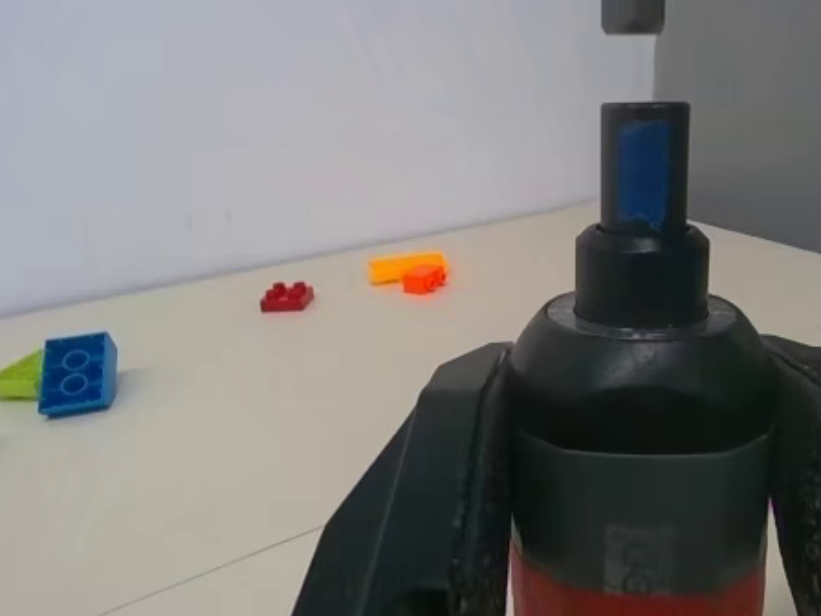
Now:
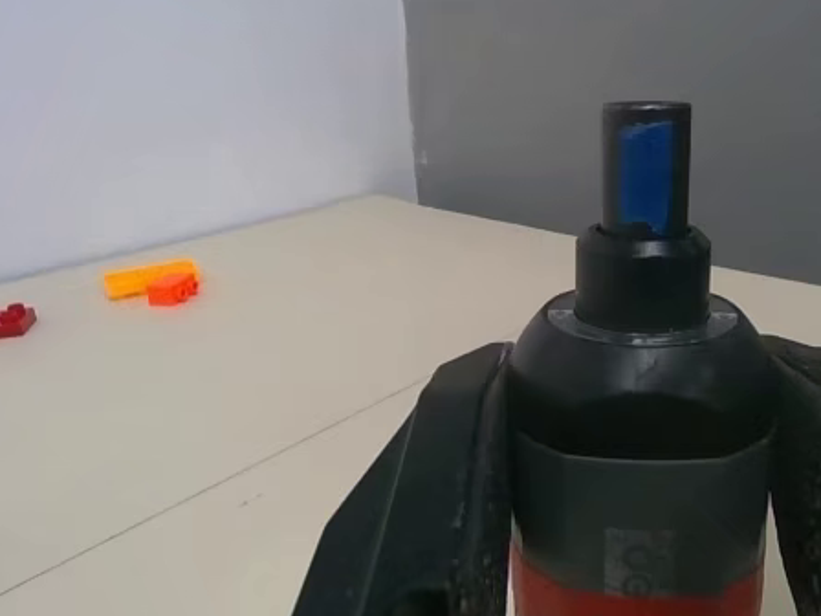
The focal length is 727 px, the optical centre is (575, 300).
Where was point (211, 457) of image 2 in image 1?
hidden
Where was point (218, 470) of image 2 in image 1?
hidden
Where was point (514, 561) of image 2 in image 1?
on the gripper
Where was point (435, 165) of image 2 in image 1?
hidden
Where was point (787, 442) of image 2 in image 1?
on the gripper
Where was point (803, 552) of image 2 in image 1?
on the gripper
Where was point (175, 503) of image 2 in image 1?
hidden
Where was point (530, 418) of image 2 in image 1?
on the gripper
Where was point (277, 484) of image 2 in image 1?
hidden
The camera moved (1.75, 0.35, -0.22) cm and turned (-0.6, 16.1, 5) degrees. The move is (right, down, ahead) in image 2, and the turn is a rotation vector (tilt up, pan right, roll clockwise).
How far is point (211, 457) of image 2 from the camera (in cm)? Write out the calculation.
Match in image 1: hidden, so can't triangulate
Depth by eye ≈ 33.8 cm
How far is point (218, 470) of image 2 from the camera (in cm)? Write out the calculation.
Match in image 1: hidden, so can't triangulate
Depth by eye ≈ 32.8 cm
